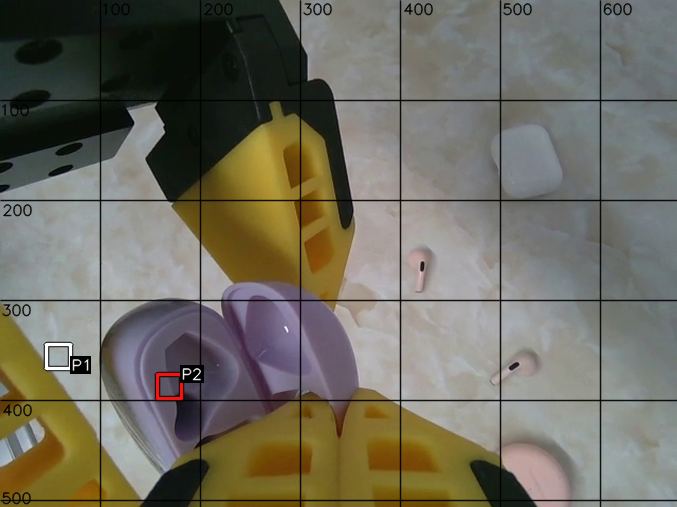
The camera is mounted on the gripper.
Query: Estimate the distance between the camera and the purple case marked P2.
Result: 75 millimeters
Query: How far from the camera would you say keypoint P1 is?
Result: 363 millimeters
